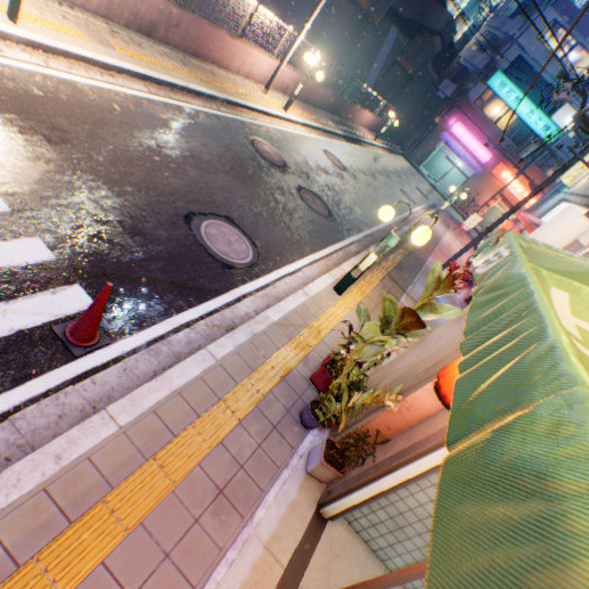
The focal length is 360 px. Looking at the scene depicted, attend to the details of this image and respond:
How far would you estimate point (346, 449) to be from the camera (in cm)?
405

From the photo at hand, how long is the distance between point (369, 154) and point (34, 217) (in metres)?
21.9

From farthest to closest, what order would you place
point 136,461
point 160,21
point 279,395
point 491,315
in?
1. point 160,21
2. point 279,395
3. point 136,461
4. point 491,315

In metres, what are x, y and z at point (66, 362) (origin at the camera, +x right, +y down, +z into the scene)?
(-2.19, 0.66, 3.58)

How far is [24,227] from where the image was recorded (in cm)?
427

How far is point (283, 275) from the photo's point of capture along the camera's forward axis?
7.13 meters

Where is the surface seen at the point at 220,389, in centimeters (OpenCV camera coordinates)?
(-85, 109, 421)

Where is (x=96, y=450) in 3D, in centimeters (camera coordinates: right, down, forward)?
(-164, 130, 305)

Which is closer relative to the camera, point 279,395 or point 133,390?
point 133,390

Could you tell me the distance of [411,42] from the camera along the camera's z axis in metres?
29.5

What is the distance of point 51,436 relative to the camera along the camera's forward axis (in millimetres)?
3096

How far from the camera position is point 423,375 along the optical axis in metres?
3.93

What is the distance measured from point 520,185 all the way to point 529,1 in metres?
14.4

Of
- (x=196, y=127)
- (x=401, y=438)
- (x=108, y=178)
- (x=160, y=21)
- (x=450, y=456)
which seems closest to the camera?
(x=450, y=456)

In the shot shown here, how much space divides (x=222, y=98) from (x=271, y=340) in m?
8.86

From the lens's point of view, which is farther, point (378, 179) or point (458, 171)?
point (458, 171)

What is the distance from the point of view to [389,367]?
541cm

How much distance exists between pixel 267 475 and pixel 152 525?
1.26 m

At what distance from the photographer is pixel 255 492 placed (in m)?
3.66

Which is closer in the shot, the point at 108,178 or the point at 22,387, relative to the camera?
the point at 22,387

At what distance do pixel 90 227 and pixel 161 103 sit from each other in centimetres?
521

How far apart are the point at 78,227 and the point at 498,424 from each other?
17.1 feet

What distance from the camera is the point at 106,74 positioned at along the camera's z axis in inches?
309
